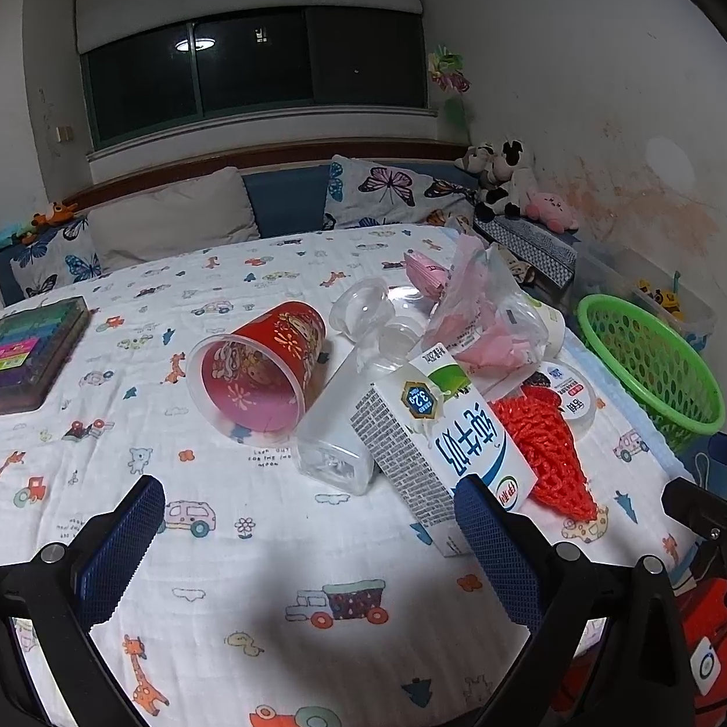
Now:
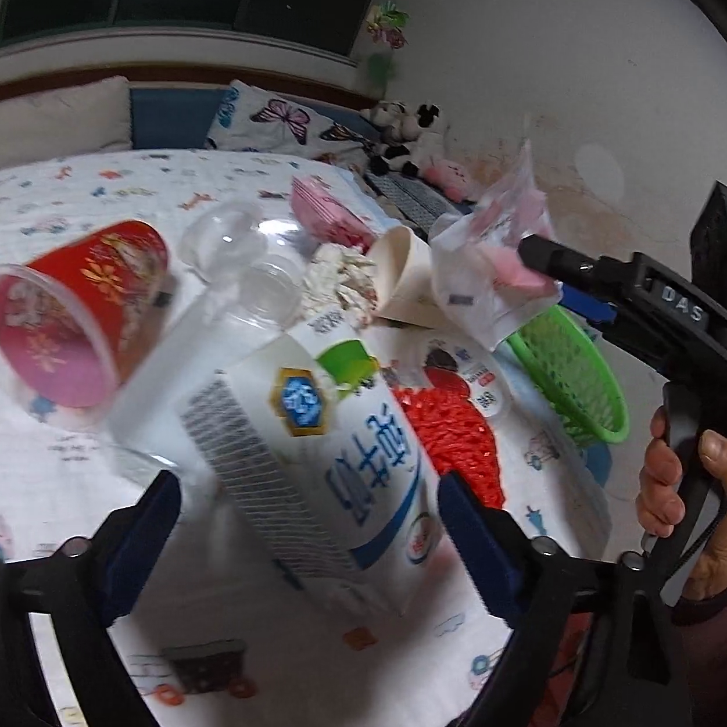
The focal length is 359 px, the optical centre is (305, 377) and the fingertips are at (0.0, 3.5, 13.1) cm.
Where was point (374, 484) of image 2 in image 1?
[470, 452]
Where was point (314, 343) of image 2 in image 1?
[426, 367]
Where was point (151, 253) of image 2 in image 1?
[313, 324]
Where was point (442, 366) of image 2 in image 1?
[537, 384]
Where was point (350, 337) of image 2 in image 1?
[450, 362]
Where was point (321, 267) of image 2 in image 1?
[436, 320]
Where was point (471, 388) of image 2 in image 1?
[561, 398]
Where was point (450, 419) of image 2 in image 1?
[530, 414]
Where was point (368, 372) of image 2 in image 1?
[464, 383]
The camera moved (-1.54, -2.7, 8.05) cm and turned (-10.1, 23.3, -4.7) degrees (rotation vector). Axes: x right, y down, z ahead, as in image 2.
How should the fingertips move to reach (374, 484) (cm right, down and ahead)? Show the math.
In image 1: (470, 452)
Lens distortion: significant, but it mostly cancels in the depth
With the camera's turn undone = (470, 452) rotated by (10.1, -23.3, 4.7) degrees = (308, 389)
Shift in y = 389 - 484 = -95 px
Pixels from centre = 389 - 377 = 12 px
Depth = (focal length * move down - pixels from centre * move ahead) / shift = (359 * (-2.7) - 12 * 8.05) / (-95) = (-969.3 - 96.6) / (-95) = -1065.9 / (-95) = 11.2 cm
Right of the camera ≈ 2.3 cm
Down from the camera ≈ 3.5 cm
From the fingertips = (right, down, depth) - fingertips = (2.3, 3.5, 11.2) - (0.0, 3.5, 13.1) = (2.3, 0.0, -1.9) cm
Between the fingers? maybe
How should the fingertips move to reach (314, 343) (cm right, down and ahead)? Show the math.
In image 1: (426, 367)
Lens distortion: too large to triangulate
Depth by eye ≈ 12.4 cm
Right of the camera = (x - centre x) * depth / focal length = (314 - 305) * 12.4 / 359 = 0.3 cm
Down from the camera = (y - centre y) * depth / focal length = (343 - 377) * 12.4 / 359 = -1.2 cm
From the fingertips = (right, down, depth) - fingertips = (0.3, -1.2, 12.4) - (0.0, 3.5, 13.1) = (0.3, -4.7, -0.7) cm
Between the fingers? no
